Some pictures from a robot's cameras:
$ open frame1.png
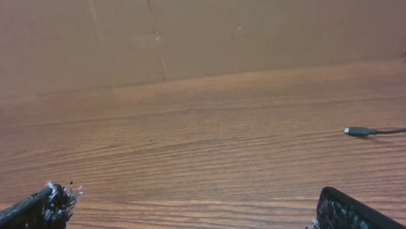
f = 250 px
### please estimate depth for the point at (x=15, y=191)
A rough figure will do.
371 mm

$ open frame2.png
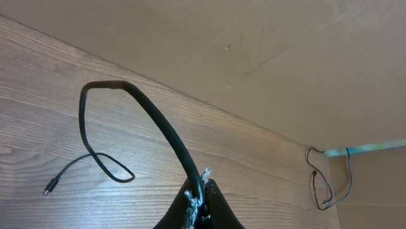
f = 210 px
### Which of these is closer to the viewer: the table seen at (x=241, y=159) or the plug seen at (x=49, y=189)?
The plug

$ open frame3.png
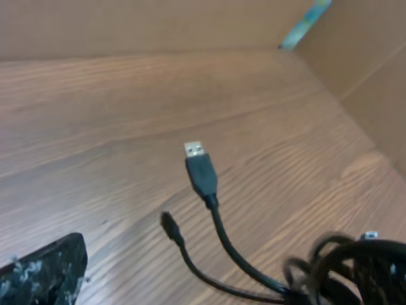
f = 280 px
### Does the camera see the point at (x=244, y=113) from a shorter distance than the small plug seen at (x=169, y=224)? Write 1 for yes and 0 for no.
0

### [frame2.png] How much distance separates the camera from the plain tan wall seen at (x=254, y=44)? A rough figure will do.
438 mm

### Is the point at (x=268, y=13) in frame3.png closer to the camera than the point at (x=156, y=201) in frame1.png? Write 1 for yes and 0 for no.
0

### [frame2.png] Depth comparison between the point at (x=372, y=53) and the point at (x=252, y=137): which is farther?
The point at (x=252, y=137)

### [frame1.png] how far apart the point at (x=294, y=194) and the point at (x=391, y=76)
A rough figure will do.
366 mm

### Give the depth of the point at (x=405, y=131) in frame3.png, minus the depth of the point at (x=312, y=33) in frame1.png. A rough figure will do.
107 mm

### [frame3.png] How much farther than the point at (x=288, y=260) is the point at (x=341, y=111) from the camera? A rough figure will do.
367 mm

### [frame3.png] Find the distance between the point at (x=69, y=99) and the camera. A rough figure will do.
382 mm

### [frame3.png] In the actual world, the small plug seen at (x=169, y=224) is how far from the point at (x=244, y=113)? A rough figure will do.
281 mm

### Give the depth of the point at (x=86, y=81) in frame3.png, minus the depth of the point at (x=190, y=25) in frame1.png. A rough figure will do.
-159 mm

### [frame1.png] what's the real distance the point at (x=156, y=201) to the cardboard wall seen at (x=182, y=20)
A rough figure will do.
406 mm

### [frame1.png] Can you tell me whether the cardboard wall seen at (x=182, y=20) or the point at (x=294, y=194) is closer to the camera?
The point at (x=294, y=194)

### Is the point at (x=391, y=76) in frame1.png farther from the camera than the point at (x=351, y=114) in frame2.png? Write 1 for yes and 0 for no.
0

